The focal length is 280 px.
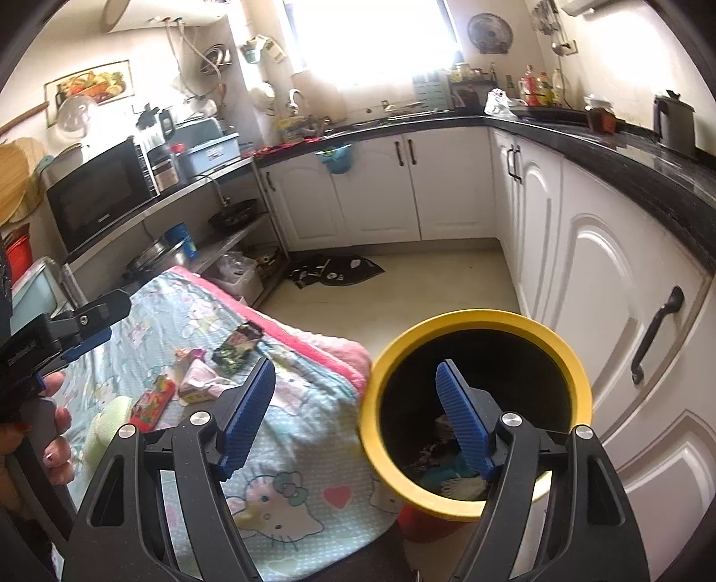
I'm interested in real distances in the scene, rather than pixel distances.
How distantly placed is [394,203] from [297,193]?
0.55 meters

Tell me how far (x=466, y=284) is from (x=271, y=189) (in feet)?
3.95

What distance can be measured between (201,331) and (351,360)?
26.7 centimetres

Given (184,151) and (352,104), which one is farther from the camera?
(352,104)

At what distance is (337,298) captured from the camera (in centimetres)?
139.3

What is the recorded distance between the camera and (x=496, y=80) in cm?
109.0

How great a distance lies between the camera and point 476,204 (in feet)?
4.04

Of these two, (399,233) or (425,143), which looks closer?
(425,143)

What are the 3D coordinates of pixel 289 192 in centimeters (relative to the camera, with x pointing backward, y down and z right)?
(-147.9, -58.7, -38.1)

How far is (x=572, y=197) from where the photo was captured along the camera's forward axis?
353mm

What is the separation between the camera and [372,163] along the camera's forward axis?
1.26m

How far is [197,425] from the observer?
0.218 feet

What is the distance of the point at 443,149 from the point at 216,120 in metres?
1.32

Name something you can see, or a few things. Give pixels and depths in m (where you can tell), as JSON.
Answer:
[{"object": "red packet", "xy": [155, 399], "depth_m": 0.264}, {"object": "yellow bin", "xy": [475, 323], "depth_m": 0.353}, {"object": "pale green cloth", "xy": [105, 423]}, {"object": "white cupboards", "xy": [604, 291]}]

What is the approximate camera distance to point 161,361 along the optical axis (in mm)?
355

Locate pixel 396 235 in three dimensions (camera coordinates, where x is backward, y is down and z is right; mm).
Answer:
(-1490, -323, 226)

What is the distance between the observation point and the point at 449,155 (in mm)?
1123

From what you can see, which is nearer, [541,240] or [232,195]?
[541,240]
